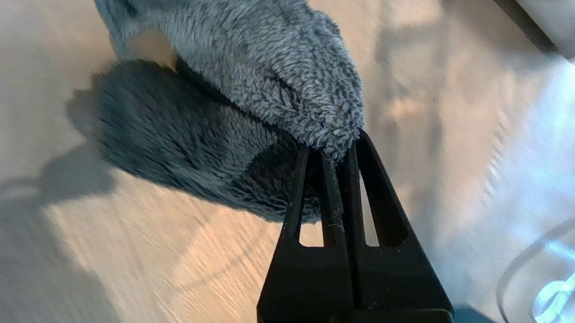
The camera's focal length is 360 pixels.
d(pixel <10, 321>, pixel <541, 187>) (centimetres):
83.2
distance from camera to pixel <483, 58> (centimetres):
46.0
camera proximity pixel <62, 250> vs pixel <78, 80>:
pixel <78, 80>
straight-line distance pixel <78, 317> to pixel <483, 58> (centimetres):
53.5
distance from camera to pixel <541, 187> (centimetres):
70.0
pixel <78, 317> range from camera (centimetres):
34.0
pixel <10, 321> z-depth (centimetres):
30.8
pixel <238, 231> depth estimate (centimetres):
40.5
